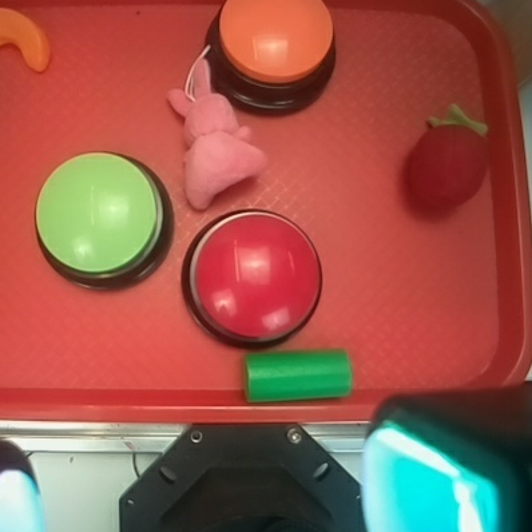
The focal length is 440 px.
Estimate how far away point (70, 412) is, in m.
0.264
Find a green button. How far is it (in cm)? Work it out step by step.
Position in the image: (98, 214)
Edge pixels: (36, 213), (162, 213)
Apparent size = 162 - 36 = 126 px
Actual size ~ 7.2 cm
Depth = focal length * actual size / apparent size = 440 * 7.2 / 126 = 25.1 cm
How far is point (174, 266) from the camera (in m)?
0.282
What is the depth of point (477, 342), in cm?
28.4
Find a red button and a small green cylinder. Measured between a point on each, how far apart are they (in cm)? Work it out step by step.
Red button: at (253, 273), depth ~ 24.9 cm
Small green cylinder: at (300, 374), depth ~ 25.9 cm
Offset across the image ~ 6.5 cm
Depth offset = 25.9 - 24.9 = 1.0 cm
Distance = sqrt(offset across the image**2 + depth offset**2) = sqrt(6.5**2 + 1.0**2) = 6.6 cm
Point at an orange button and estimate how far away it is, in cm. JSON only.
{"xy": [273, 31], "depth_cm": 25.9}
